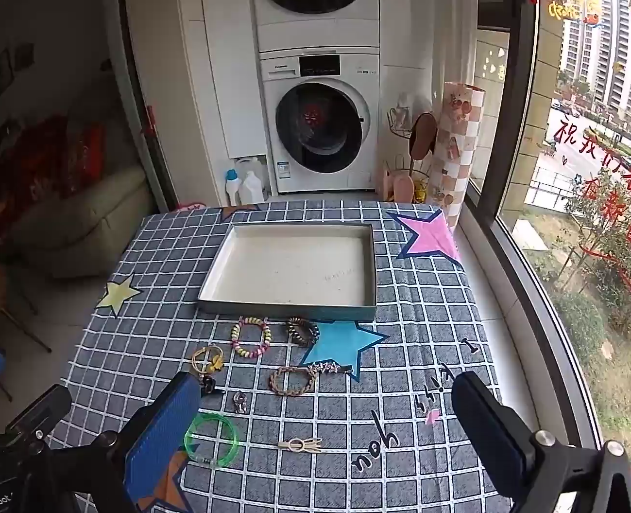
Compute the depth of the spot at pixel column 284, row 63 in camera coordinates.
The camera is 127.0 cm from the spot at pixel column 284, row 63.
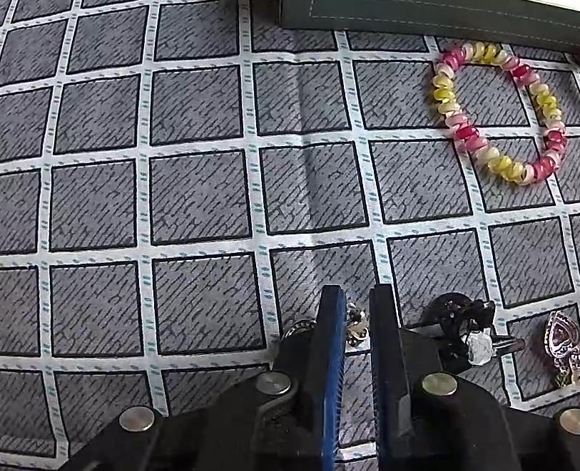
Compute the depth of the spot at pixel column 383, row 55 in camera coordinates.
The camera is 17.8 cm from the spot at pixel column 383, row 55.
